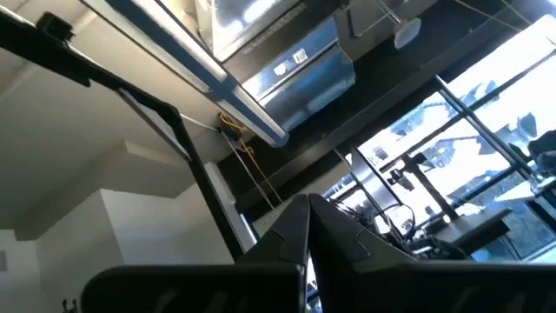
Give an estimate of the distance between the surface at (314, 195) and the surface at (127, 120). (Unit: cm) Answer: ~251.1 cm
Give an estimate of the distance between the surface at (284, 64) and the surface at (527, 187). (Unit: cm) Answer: ~228.2 cm
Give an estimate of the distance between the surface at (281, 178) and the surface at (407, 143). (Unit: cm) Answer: ~167.0 cm
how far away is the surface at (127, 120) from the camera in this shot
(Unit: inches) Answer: ~88.5 in
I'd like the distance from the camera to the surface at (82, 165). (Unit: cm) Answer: ~232.8 cm
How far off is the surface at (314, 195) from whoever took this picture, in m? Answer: ~0.104 m
